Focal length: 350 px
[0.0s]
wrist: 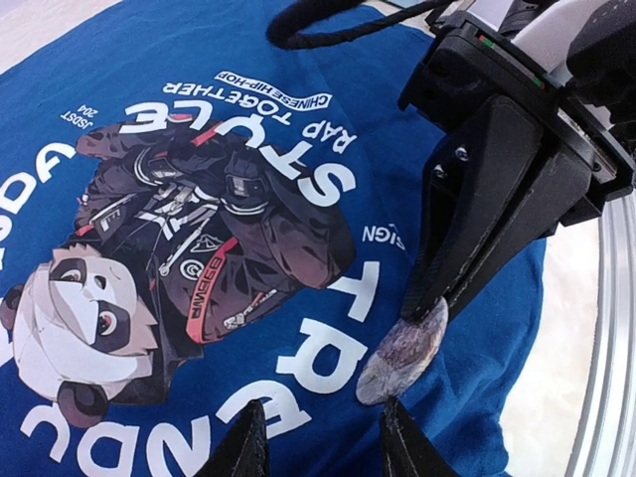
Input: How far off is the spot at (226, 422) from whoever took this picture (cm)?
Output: 12.3
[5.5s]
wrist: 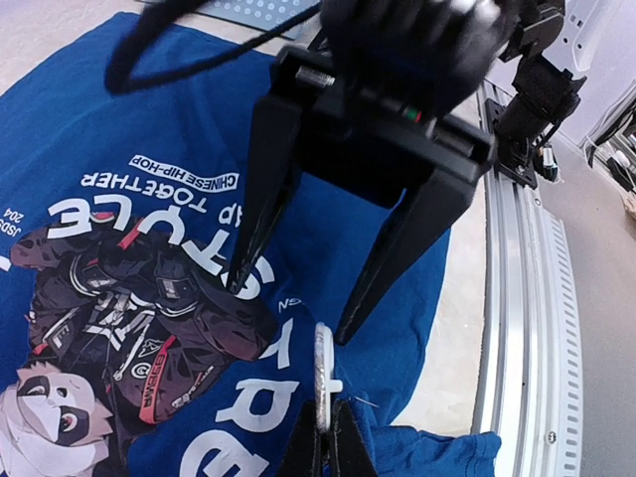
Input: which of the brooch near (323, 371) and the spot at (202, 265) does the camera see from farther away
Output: spot at (202, 265)
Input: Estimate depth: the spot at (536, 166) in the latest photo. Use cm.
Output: 43.9
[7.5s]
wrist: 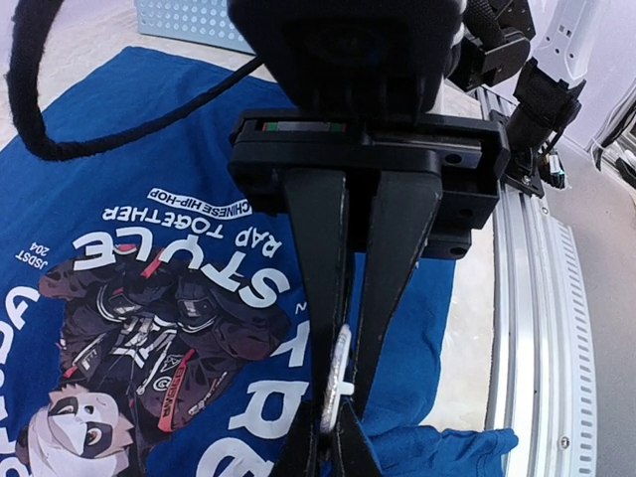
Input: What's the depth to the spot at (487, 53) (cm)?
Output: 15.2
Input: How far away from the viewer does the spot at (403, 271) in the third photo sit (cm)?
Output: 9.9
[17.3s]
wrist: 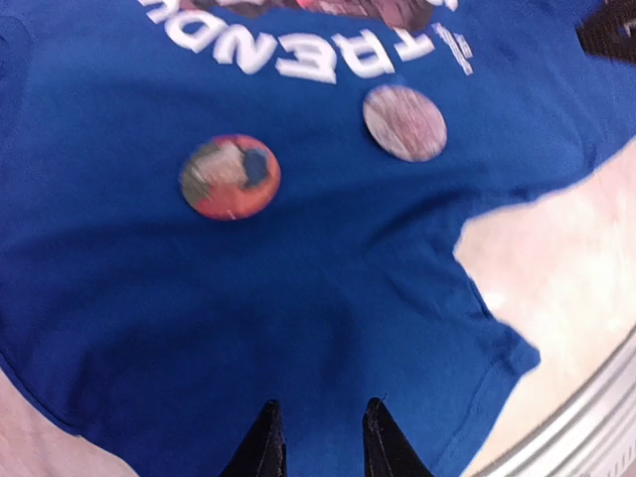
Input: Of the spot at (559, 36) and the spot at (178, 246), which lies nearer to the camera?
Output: spot at (178, 246)
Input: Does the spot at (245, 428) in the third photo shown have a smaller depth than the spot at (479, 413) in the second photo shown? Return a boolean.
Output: true
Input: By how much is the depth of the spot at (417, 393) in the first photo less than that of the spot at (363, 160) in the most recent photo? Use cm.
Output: 3.5
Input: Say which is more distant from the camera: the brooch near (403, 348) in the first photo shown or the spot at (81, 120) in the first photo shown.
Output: spot at (81, 120) in the first photo shown
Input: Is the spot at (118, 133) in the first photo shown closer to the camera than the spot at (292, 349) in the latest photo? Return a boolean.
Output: false
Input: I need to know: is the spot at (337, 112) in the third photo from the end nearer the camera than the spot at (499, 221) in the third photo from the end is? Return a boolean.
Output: true
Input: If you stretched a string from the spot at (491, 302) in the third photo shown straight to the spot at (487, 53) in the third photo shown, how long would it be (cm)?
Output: 19.9
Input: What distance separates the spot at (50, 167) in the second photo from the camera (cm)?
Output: 20.1
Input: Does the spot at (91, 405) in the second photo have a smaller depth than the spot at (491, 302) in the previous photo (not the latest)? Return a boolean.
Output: true
